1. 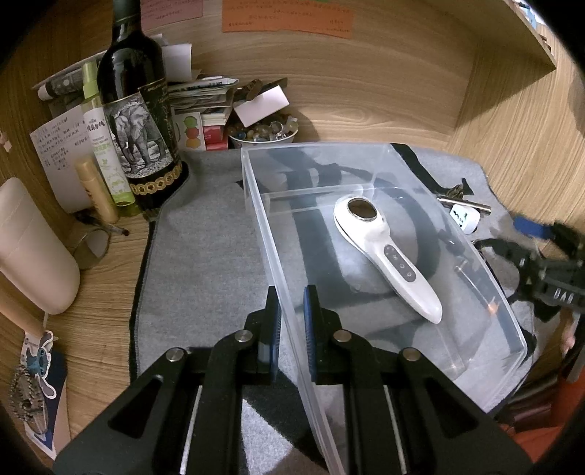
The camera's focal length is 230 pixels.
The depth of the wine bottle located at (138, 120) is 6 in.
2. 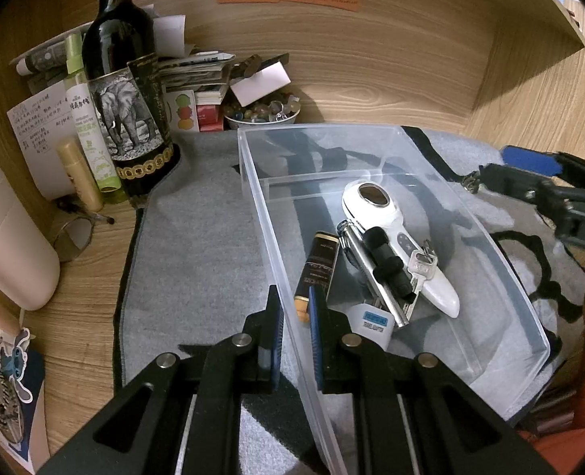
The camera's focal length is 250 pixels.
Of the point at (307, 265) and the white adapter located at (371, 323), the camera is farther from the point at (307, 265).
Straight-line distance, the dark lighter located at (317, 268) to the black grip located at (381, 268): 2 in.
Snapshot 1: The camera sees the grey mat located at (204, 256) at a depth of 8 in.
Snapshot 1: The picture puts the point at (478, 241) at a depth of 10 in.
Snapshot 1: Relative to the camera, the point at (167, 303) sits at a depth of 7 in.
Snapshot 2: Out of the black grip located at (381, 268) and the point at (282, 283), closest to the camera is the point at (282, 283).
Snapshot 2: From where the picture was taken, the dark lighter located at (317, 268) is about 7 in away.
